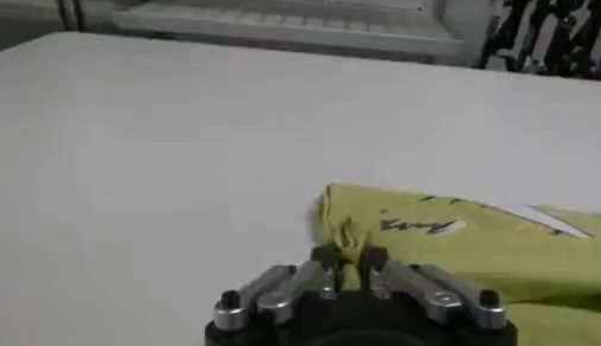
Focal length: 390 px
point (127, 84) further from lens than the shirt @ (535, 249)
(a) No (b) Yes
b
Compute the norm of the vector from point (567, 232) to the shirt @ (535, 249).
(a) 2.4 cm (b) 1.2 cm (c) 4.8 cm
c
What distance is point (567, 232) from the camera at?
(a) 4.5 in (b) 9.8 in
b
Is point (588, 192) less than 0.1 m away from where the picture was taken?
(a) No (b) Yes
a
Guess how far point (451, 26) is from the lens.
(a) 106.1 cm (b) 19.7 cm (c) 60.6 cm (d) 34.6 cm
a
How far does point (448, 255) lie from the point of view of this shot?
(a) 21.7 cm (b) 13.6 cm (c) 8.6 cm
a
